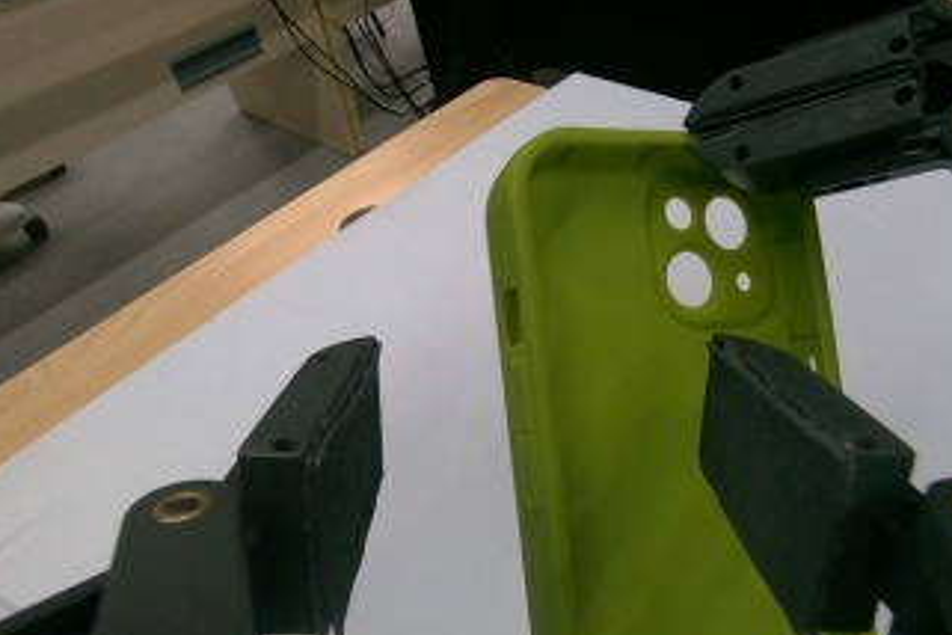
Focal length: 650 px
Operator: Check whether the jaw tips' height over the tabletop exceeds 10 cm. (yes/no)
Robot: Yes.
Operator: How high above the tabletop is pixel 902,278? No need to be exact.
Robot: 0 cm.
